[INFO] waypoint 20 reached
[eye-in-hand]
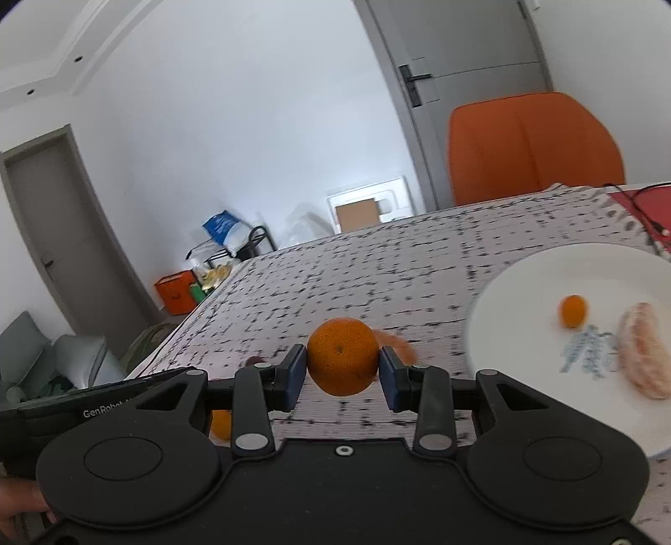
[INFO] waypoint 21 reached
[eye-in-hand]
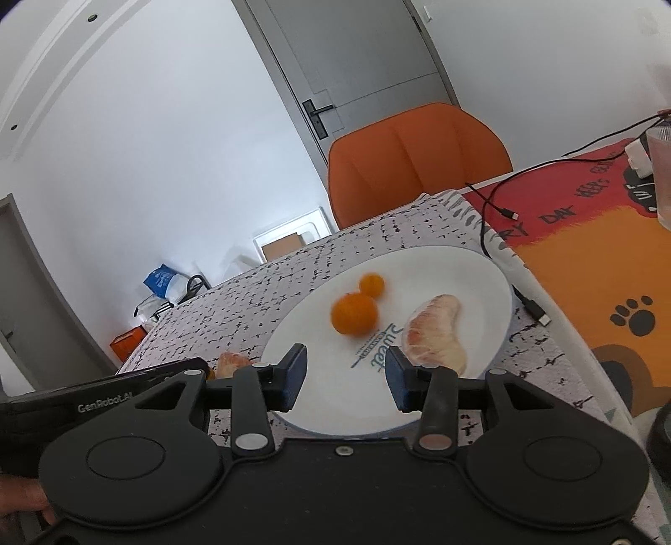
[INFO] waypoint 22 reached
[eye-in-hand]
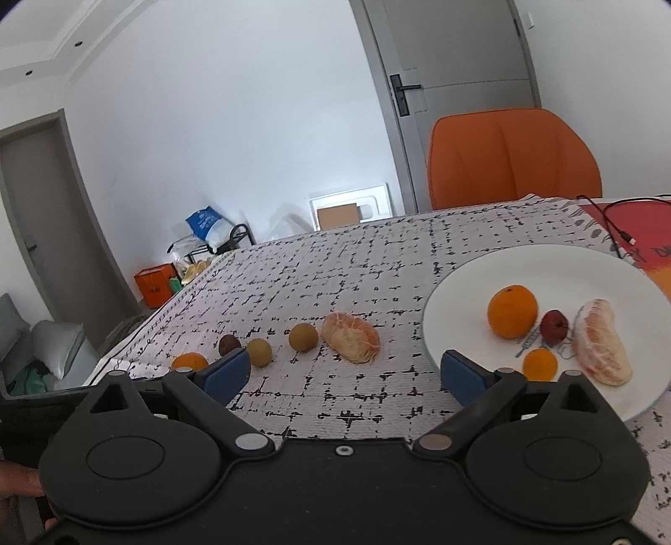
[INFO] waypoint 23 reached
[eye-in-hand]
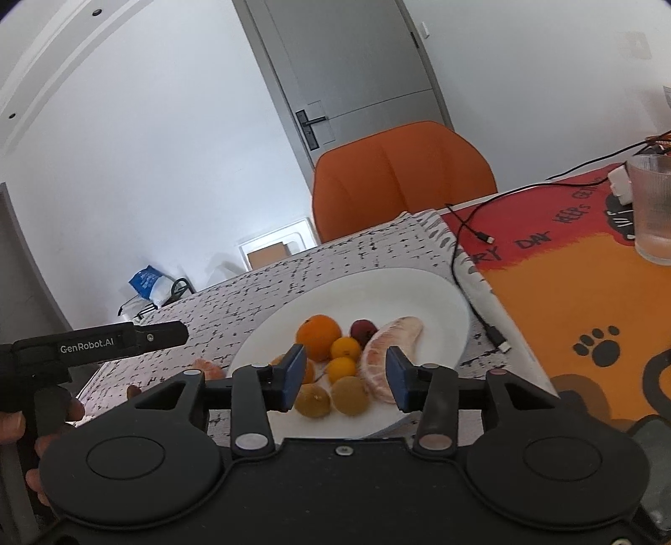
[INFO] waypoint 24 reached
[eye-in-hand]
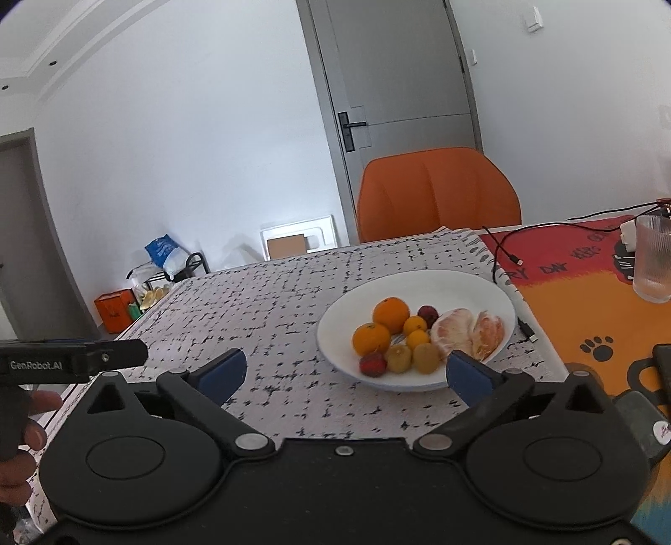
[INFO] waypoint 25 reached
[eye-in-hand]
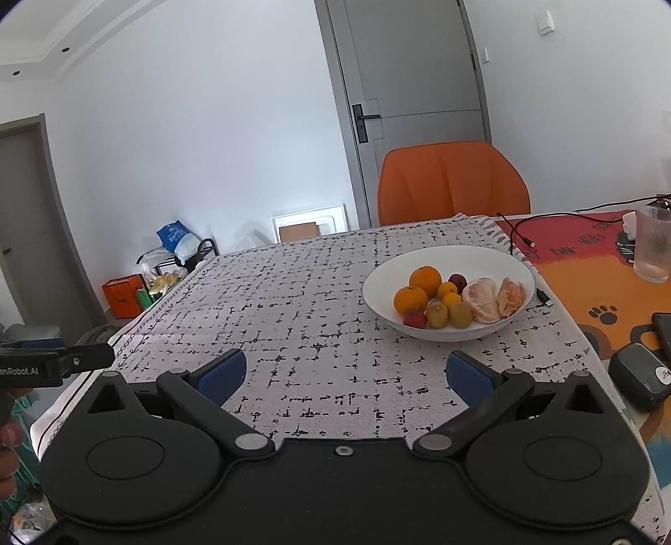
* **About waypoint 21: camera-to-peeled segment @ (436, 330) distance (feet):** 0.7
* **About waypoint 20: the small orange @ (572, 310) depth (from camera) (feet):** 0.6
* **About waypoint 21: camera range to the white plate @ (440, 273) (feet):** 0.9
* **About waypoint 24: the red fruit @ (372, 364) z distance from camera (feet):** 0.9
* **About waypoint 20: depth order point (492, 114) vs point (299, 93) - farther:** point (299, 93)
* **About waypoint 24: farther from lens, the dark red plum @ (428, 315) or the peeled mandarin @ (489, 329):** dark red plum
